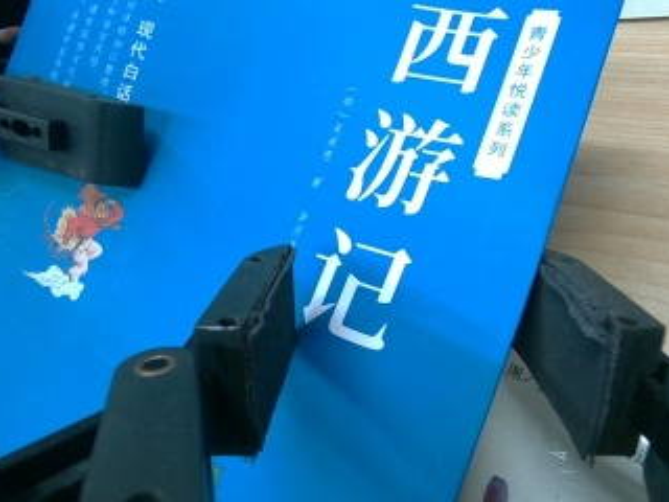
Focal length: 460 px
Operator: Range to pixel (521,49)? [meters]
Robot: Around 0.094 m
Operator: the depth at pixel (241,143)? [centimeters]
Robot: Around 12.8 cm
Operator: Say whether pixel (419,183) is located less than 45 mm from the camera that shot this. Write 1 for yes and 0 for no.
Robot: 0
